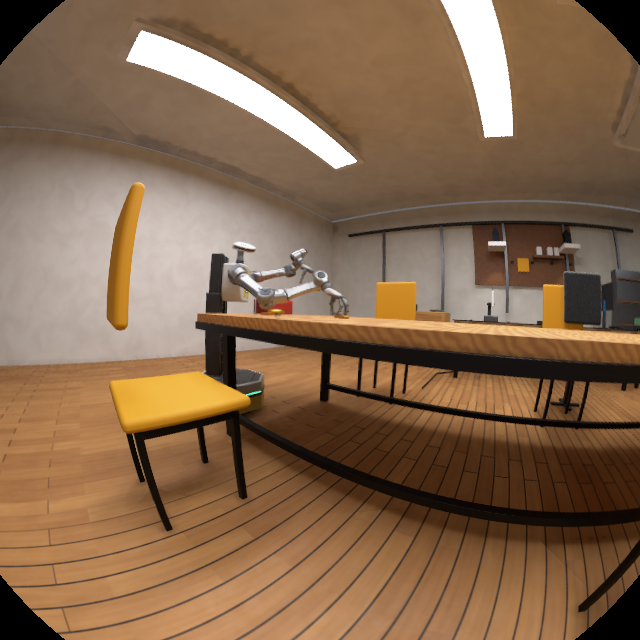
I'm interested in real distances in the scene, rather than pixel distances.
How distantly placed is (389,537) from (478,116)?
3.769 metres

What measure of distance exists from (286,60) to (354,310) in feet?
17.873

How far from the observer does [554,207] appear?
10.118ft

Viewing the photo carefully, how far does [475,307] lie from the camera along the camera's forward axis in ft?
14.440

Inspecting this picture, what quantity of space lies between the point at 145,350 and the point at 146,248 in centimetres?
153.3

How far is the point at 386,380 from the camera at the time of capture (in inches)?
112.36

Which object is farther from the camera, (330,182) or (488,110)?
(330,182)

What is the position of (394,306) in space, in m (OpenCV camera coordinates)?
(0.753, -0.136, 2.414)

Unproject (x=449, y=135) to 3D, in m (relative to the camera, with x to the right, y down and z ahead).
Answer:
(1.894, -2.699, 2.542)

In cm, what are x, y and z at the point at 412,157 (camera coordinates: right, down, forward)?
(155.8, -273.7, 332.6)

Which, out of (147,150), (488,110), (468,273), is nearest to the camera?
(488,110)

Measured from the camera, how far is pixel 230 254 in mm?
4186

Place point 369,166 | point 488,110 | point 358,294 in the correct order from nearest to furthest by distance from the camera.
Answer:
1. point 488,110
2. point 369,166
3. point 358,294

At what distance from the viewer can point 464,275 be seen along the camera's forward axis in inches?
178.43

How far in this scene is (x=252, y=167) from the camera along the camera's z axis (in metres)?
3.907

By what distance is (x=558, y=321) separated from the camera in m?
1.408

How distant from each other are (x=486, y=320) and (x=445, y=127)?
275.1 centimetres

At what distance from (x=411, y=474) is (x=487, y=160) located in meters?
4.555

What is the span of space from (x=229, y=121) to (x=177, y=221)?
1.767 m

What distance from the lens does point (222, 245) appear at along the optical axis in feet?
13.233

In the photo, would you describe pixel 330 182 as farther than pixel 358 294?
No

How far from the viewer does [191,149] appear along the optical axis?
3.064 metres
